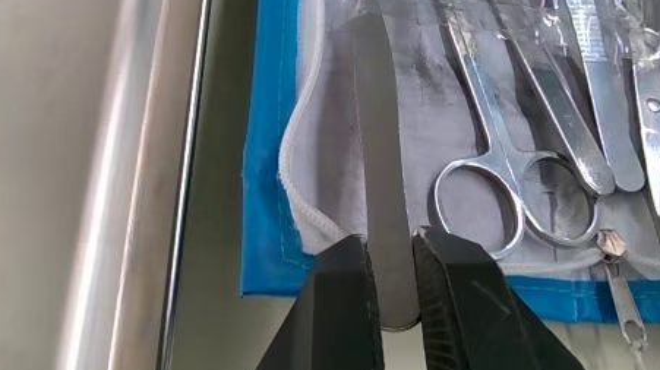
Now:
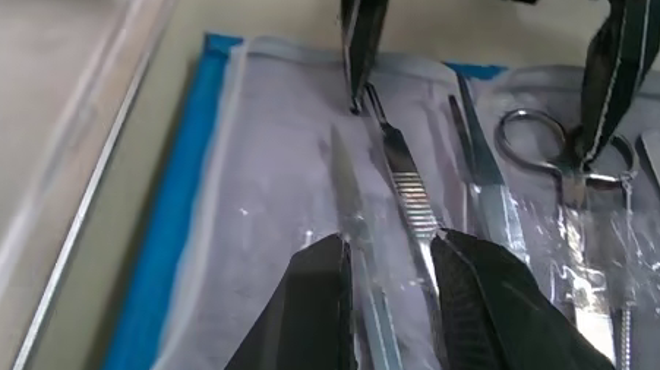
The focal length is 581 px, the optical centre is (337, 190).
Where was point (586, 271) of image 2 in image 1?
[643, 32]
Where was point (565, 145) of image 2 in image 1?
out of view
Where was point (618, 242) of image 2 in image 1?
out of view
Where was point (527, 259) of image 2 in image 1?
[592, 23]
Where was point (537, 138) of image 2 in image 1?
out of view
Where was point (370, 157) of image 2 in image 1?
out of view
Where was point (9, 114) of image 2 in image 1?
out of view
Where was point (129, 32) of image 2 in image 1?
out of view
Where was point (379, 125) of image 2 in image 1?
out of view
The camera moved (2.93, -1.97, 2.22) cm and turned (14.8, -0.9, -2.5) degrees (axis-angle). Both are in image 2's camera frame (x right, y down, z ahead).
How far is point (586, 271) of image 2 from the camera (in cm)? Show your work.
Match in image 1: (643, 32)
Lens distortion: small
Without the rotation = (643, 32) rotated by (-14.8, 0.9, 2.5) degrees = (648, 198)
Disparity in y = 198 - 271 = -73 px
Pixels from centre = 198 - 190 = 8 px
Depth = (focal length * move down - pixels from centre * move ahead) / disparity = (581 * (-1.97) - 8 * 2.22) / (-73) = (-1144.57 - 17.76) / (-73) = -1162.33 / (-73) = 15.9 cm
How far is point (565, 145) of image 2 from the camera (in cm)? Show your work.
Match in image 1: out of view, so can't triangulate
Depth by eye: about 18.4 cm
